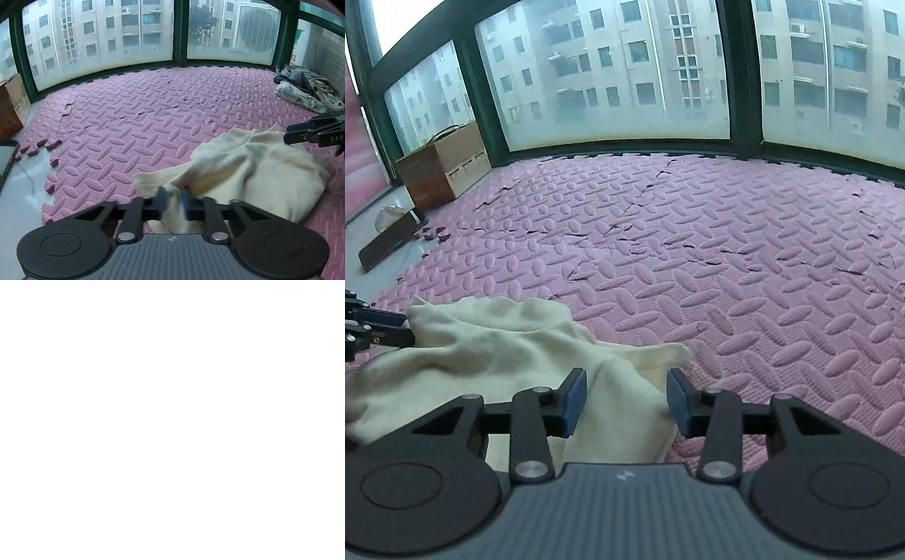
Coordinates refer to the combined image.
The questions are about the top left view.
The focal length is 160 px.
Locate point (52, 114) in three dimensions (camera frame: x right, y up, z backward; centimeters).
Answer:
(-31.4, 9.6, -31.9)

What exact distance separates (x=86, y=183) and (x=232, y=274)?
208 mm

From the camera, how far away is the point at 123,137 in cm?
26.0

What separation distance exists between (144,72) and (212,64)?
12.26 inches

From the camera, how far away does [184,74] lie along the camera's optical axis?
1.567 feet

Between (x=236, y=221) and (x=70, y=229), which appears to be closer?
(x=70, y=229)

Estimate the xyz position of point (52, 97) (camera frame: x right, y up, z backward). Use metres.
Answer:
(-0.399, 0.180, -0.396)

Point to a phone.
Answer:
[6,157]

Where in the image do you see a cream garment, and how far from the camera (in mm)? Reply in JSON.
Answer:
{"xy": [254, 172], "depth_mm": 185}

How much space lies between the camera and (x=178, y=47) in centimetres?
51.1

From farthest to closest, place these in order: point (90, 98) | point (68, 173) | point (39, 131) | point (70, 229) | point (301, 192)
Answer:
point (90, 98), point (39, 131), point (68, 173), point (301, 192), point (70, 229)

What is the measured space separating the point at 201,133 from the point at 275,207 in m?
0.170

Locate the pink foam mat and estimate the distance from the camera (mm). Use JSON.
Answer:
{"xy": [151, 120], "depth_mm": 294}

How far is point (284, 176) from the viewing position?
17.2 cm

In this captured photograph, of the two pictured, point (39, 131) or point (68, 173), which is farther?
point (39, 131)

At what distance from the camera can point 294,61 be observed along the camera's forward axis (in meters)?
0.760

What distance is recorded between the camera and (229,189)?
16.7 centimetres

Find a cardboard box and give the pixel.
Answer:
(10,103)

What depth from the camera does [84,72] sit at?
47.8 centimetres

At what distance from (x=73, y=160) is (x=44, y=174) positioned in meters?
0.068

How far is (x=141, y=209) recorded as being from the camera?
0.278 ft
